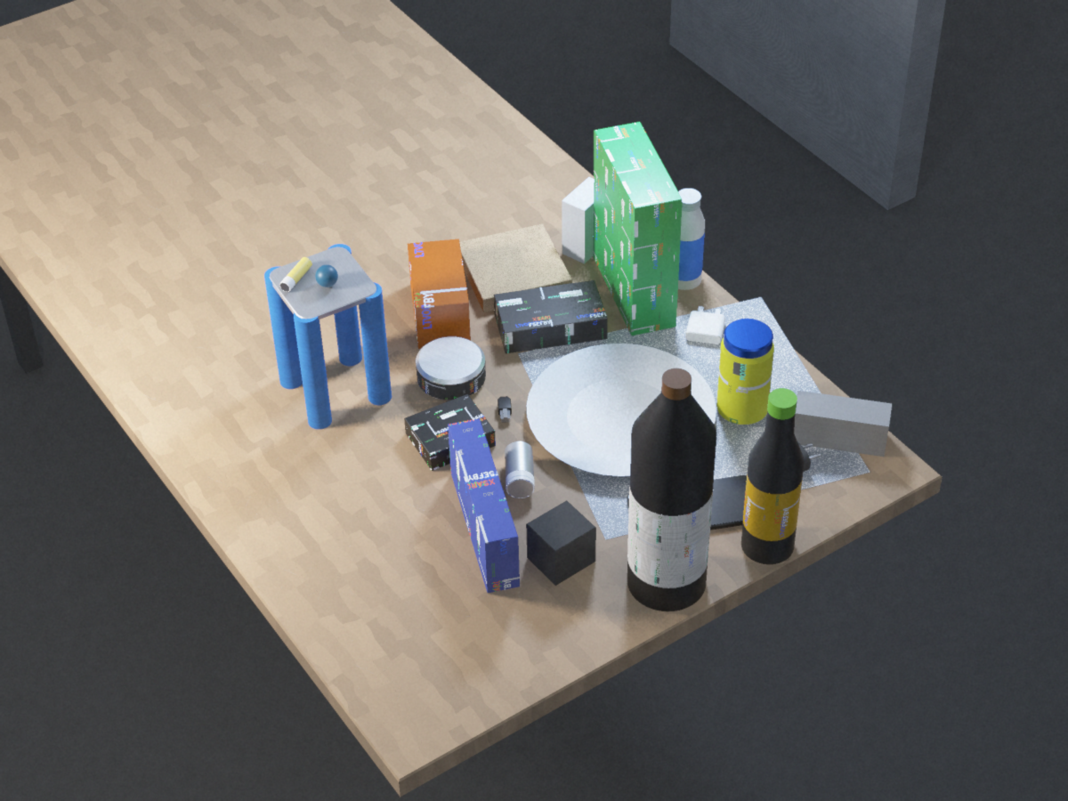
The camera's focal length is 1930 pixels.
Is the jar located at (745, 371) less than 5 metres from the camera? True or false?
true
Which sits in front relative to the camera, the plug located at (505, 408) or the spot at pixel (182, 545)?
the plug located at (505, 408)
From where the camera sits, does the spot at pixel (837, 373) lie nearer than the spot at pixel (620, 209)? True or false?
false
